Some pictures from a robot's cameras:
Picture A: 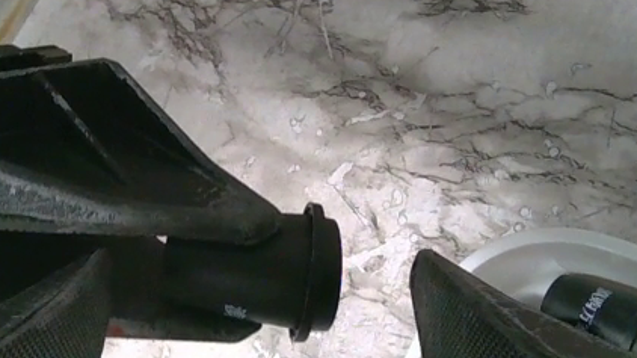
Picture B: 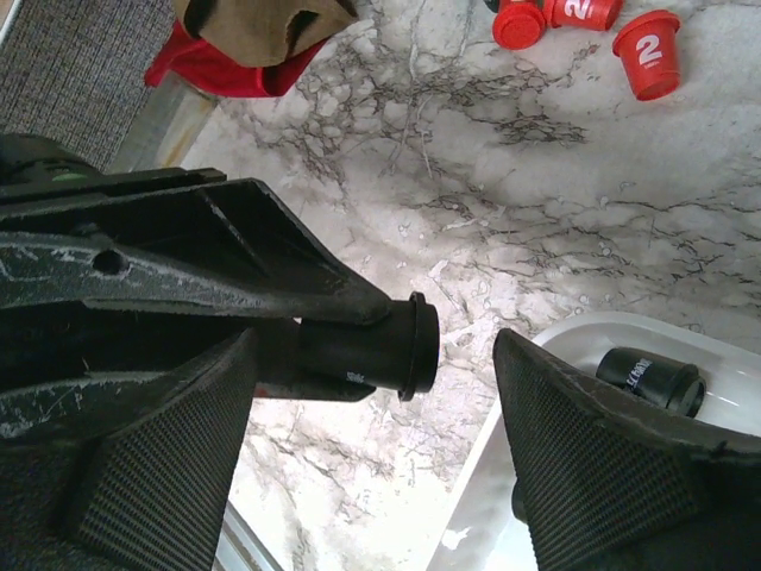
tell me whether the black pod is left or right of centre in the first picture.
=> right
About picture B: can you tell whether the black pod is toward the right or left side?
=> right
